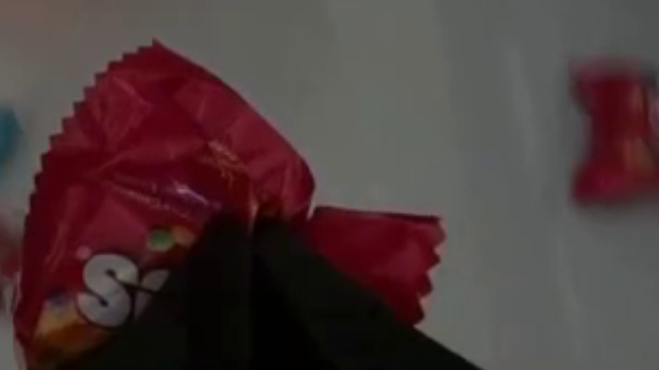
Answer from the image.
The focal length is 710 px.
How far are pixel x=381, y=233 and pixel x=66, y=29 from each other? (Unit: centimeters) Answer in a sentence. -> The segment joining pixel x=381, y=233 and pixel x=66, y=29 has a length of 30.0 centimeters.
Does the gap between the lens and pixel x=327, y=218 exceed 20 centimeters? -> no
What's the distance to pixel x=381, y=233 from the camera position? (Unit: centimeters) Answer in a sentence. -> Pixel x=381, y=233 lies at roughly 11.5 centimeters from the camera.
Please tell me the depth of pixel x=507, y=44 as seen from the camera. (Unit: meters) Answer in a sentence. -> Measured from the camera, pixel x=507, y=44 is 0.345 meters away.
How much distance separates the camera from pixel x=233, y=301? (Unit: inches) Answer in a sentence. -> Pixel x=233, y=301 sits 3.0 inches from the camera.
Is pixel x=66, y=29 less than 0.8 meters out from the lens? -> yes
